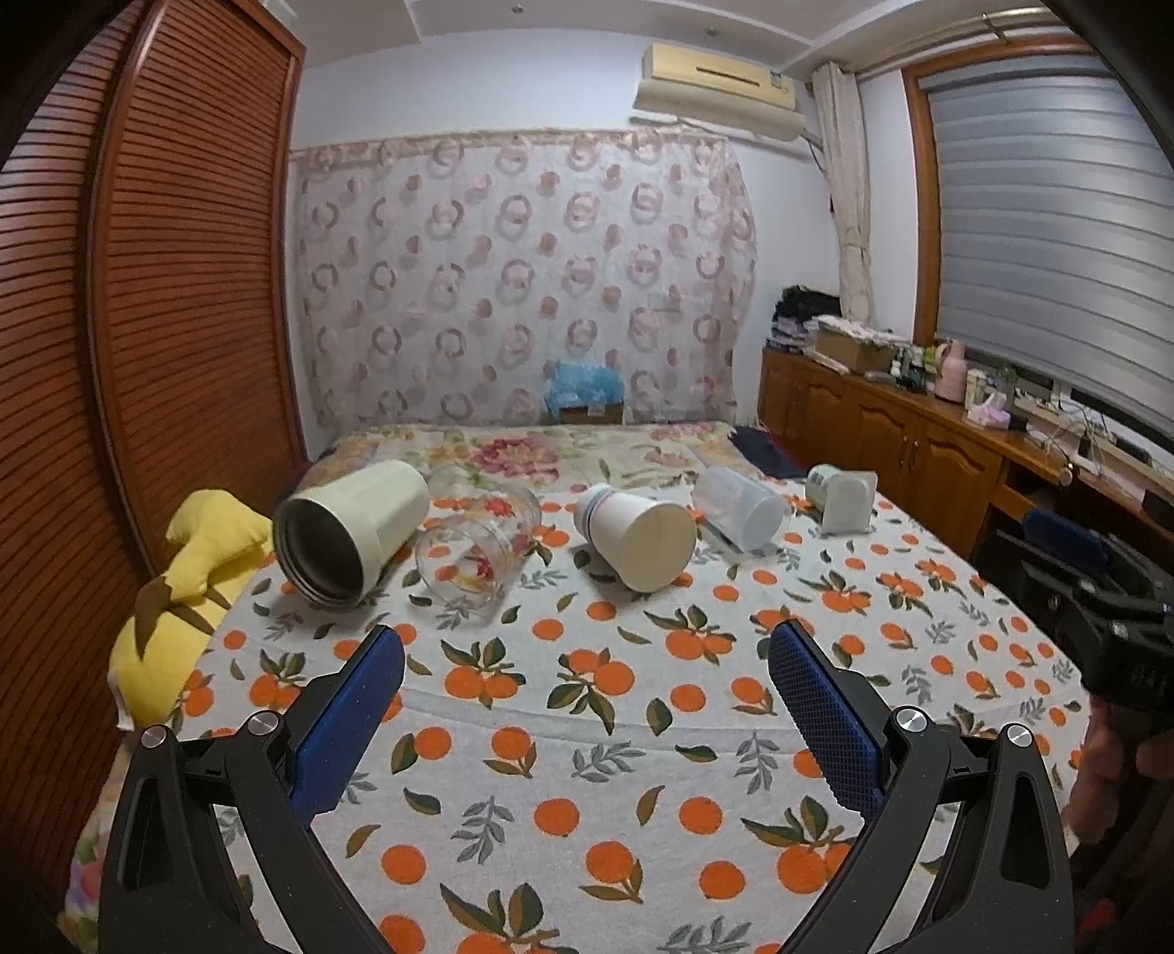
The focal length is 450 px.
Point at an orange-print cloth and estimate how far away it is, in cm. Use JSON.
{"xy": [588, 770], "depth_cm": 19.8}
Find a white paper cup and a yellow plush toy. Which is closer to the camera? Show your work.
White paper cup: pixel (646, 538), depth ~ 31.3 cm
Yellow plush toy: pixel (210, 531), depth ~ 44.4 cm
Compare the depths: 31.3 < 44.4
Closer: white paper cup
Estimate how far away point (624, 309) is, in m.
2.095
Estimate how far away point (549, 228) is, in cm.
187.6
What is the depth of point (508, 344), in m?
2.094
